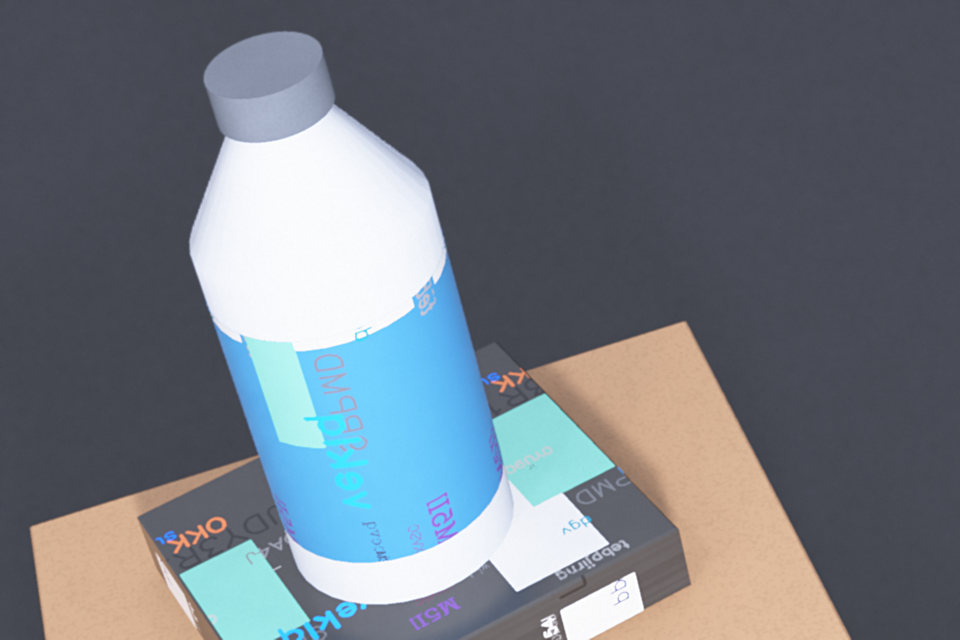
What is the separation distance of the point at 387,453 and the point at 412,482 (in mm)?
13

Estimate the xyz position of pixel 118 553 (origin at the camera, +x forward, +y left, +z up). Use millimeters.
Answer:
(793, 108, -70)

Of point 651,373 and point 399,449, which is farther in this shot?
point 651,373

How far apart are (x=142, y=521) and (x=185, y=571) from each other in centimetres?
2.9

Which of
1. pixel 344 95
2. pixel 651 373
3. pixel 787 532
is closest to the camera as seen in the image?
pixel 787 532

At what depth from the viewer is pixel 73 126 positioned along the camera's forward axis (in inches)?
52.52

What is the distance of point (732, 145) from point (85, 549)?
1.591 feet

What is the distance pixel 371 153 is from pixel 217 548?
0.145 metres

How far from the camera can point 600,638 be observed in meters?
0.721

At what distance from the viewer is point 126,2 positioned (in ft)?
4.681

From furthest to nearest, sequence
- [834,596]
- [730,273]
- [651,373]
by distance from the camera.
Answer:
1. [730,273]
2. [834,596]
3. [651,373]

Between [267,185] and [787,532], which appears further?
[787,532]

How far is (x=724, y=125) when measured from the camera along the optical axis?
1.211 metres

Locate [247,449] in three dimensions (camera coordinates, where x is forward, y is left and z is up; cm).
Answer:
(109.5, 9.6, -5.3)

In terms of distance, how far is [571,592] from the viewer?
709mm

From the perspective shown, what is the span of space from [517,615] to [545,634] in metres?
0.013

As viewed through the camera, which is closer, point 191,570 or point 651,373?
point 191,570

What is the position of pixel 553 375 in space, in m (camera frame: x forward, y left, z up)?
(0.817, -0.023, -0.017)

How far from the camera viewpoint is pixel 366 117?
1.282 metres

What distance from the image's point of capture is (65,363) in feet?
3.843

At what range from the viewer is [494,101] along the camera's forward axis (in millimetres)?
1269

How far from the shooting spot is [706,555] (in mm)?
738

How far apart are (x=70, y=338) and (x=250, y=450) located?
13.5 centimetres
